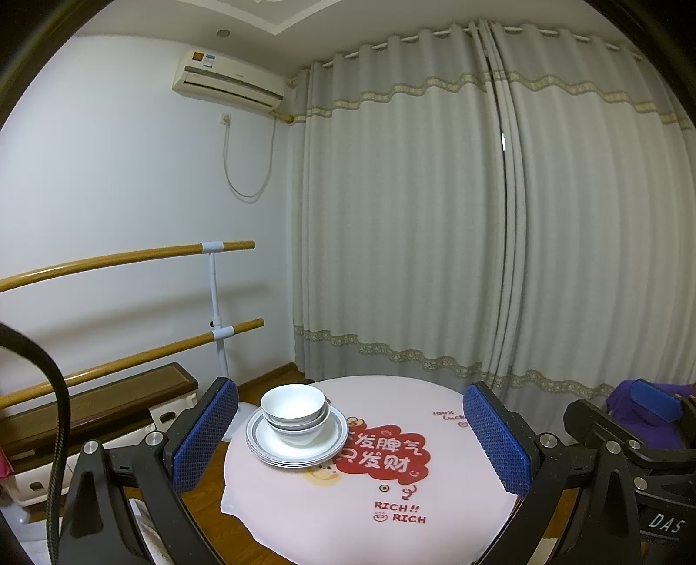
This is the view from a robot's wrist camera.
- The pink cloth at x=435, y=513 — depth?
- 0.31 m.
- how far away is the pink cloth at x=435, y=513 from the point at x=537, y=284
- 1.19 m.
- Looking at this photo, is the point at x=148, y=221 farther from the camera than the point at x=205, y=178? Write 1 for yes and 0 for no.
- 0
